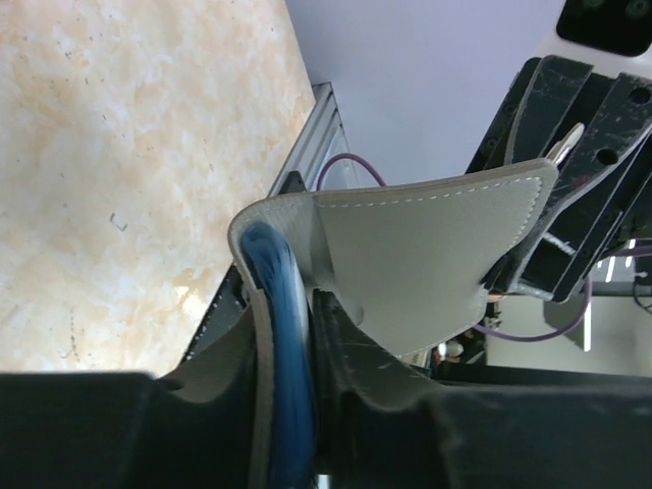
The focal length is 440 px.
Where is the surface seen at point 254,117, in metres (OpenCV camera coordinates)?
(-0.079, -0.137, 0.473)

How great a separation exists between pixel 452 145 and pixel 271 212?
0.661 meters

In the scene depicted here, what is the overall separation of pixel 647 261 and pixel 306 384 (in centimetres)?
93.5

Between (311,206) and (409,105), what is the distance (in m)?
0.619

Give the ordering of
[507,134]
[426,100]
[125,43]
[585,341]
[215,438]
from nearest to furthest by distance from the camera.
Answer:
1. [215,438]
2. [507,134]
3. [125,43]
4. [426,100]
5. [585,341]

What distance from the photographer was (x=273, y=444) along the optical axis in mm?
88

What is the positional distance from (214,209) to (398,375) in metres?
0.343

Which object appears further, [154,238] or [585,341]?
[585,341]

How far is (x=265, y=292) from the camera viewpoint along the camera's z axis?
105 millimetres

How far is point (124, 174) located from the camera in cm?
29.8

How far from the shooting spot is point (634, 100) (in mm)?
193

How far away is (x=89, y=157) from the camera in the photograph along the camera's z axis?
0.270 meters

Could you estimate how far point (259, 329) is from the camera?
10.0 centimetres

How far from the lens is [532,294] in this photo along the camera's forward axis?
7.91 inches

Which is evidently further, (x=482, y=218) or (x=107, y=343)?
(x=107, y=343)

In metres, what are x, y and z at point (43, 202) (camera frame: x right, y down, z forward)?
(-0.162, -0.024, 0.239)

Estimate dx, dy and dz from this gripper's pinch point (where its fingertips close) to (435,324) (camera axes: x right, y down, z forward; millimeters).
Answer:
(49, 9, 11)

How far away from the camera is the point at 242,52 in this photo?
451mm

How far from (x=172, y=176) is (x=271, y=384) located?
0.288 metres

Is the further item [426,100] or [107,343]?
[426,100]

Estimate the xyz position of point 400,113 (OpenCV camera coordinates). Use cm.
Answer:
(11.7, -20.6, 70.2)

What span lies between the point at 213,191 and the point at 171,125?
7.3 centimetres

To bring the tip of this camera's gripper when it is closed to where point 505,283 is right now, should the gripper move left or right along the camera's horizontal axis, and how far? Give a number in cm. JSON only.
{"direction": "right", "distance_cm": 6.7}

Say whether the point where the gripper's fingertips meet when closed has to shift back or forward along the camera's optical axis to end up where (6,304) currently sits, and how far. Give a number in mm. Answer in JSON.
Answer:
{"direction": "forward", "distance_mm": 70}

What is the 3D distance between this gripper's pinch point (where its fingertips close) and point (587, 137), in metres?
0.139

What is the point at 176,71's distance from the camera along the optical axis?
13.85 inches

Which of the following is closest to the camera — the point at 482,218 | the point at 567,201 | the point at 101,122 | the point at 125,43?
the point at 482,218
